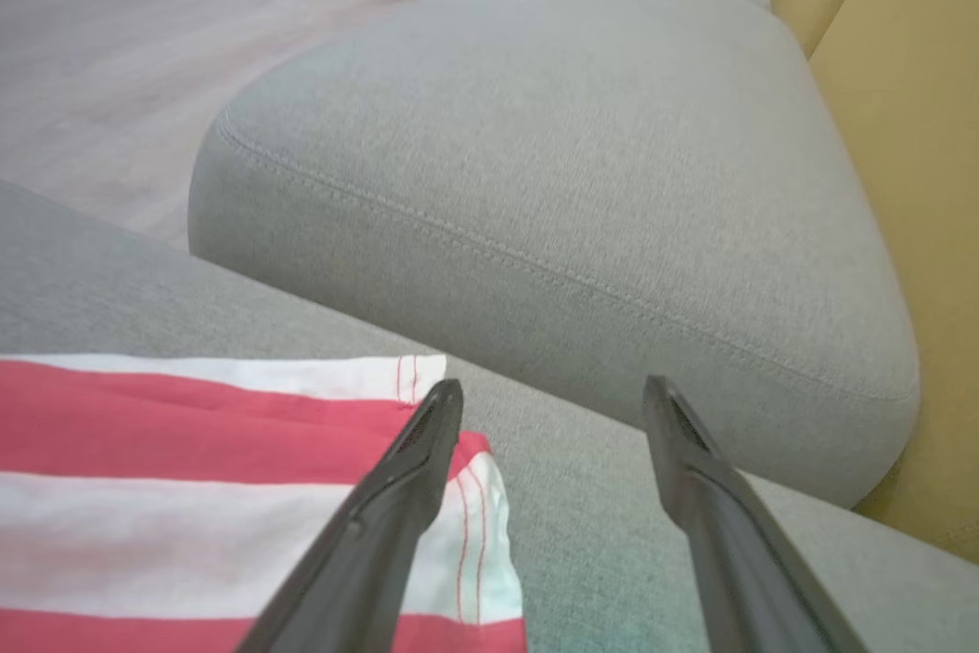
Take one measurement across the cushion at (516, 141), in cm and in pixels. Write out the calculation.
Real size ≈ 49.7 cm
Endpoints: (298, 56), (900, 291)
Size in pixels = √((900 − 298)² + (291 − 56)²) = 646 px
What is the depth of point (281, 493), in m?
0.117
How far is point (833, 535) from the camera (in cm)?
18.8
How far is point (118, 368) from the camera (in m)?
0.137
